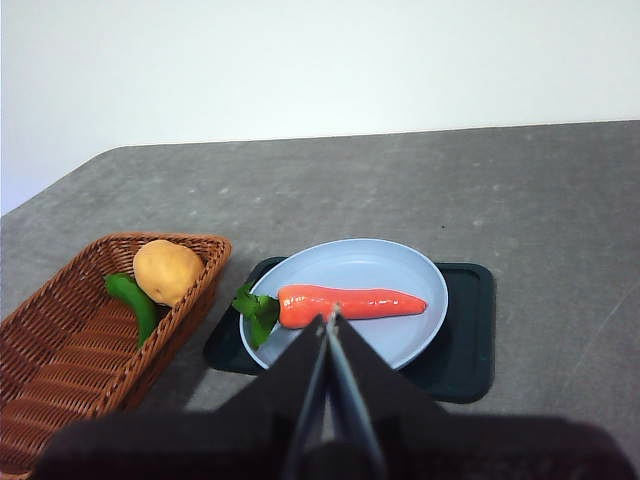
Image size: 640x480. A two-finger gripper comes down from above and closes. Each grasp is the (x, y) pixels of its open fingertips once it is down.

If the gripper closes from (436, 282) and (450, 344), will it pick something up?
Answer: No

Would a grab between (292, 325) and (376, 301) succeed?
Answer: No

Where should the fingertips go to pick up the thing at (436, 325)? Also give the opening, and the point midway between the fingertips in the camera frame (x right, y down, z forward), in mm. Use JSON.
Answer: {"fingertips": [[310, 345], [356, 284]], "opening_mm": 83, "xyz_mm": [7, 70, 424]}

